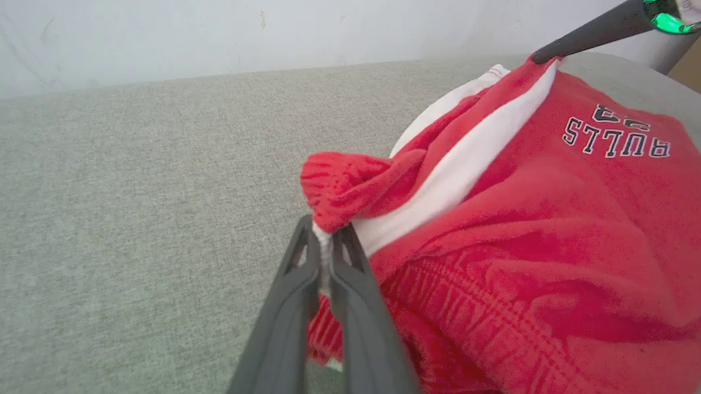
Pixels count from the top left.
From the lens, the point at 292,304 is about 7.1 cm away.
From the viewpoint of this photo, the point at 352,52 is 48.0 cm away.
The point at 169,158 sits 18.4 cm from the camera.
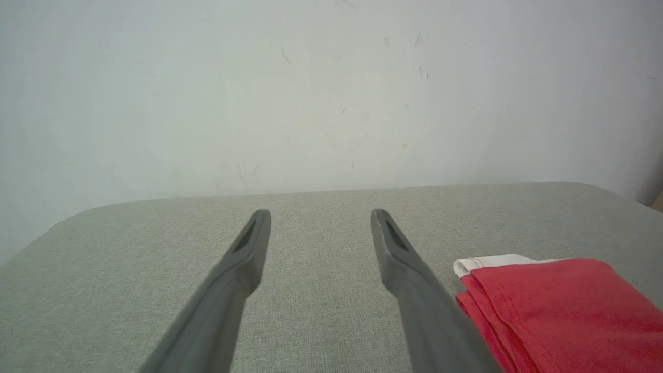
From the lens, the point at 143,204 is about 44.2 cm away.
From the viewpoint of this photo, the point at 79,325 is 22.1 cm away.
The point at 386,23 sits 48.7 cm from the camera.
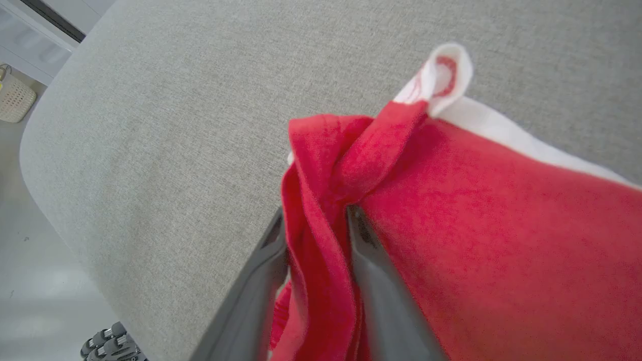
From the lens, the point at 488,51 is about 13.4 cm away.
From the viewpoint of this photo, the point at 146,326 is 14.8 cm away.
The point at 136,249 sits 17.0 cm from the camera.
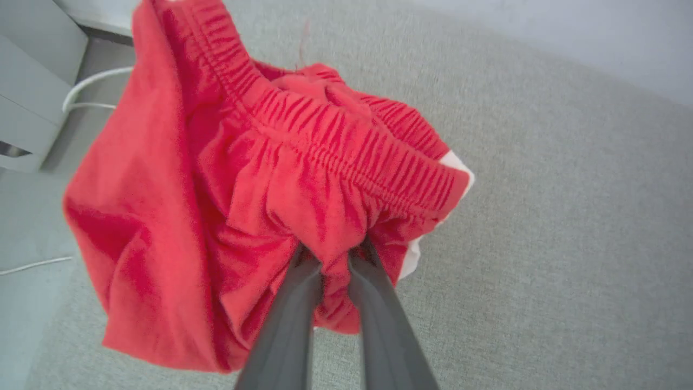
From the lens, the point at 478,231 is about 20.1 cm away.
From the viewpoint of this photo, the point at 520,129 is 23.7 cm away.
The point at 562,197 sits 21.7 cm from the camera.
